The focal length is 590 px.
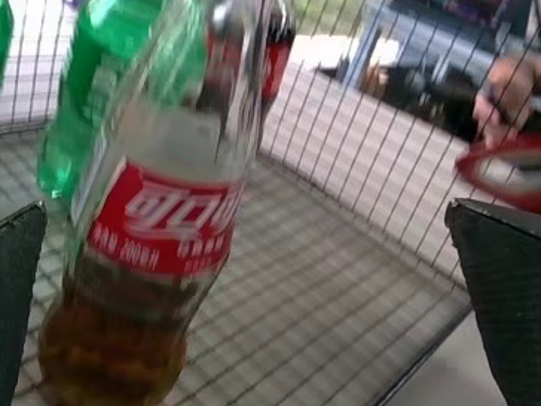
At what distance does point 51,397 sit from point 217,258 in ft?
0.30

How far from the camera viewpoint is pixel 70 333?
8.12 inches

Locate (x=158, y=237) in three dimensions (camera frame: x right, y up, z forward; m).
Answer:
(-0.034, -0.010, 0.174)

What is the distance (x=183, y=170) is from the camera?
16.8cm

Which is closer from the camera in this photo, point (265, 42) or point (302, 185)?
point (265, 42)

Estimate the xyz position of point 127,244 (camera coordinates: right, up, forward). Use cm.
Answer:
(-4.4, -1.3, 17.7)

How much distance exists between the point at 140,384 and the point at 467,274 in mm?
148

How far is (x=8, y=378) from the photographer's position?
80 millimetres

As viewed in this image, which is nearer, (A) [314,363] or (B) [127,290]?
(B) [127,290]

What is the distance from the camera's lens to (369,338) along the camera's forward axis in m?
0.32

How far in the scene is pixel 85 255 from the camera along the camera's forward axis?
0.616 feet

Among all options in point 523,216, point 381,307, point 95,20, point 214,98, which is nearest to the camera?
point 523,216

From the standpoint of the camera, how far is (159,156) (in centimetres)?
16.6

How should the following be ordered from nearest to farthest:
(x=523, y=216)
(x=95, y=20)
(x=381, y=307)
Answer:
(x=523, y=216) → (x=95, y=20) → (x=381, y=307)

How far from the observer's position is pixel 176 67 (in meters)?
0.16

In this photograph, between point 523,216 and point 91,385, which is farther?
point 91,385

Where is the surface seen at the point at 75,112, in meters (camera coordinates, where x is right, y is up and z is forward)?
(-0.094, 0.044, 0.273)

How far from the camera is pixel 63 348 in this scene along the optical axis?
21.0cm

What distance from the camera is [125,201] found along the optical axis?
171mm

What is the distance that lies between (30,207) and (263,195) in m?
0.32

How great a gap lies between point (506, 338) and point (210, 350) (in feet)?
0.64

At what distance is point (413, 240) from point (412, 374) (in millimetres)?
130
